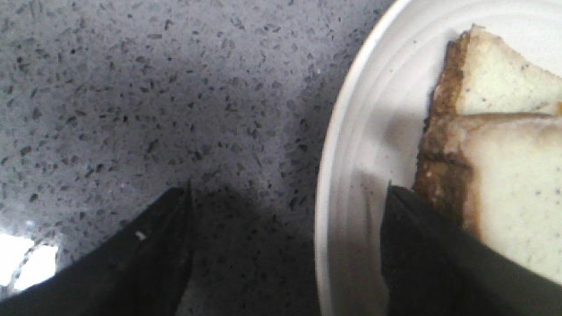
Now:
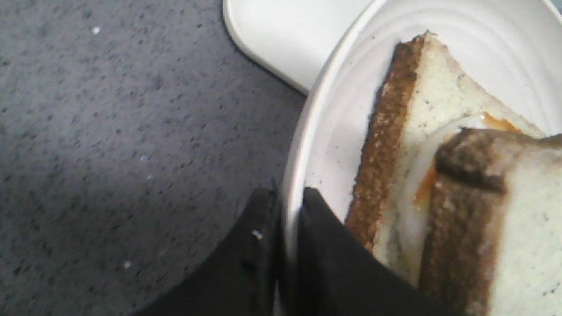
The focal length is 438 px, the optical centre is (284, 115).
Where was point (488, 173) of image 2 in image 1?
moved
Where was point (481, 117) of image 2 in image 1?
moved
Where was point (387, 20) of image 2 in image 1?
moved
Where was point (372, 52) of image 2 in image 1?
moved
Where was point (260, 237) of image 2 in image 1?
on the gripper
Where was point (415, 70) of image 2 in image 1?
moved
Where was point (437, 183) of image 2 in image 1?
moved
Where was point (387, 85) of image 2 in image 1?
moved
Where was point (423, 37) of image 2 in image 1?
moved
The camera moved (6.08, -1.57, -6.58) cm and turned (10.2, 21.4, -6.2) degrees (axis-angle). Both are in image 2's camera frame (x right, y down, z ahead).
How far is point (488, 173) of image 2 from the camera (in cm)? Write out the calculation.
Match in image 1: it moved, so can't triangulate
Estimated depth ≈ 12.7 cm
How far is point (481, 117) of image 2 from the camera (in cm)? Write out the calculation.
Match in image 1: it moved, so can't triangulate
Estimated depth ≈ 16.1 cm
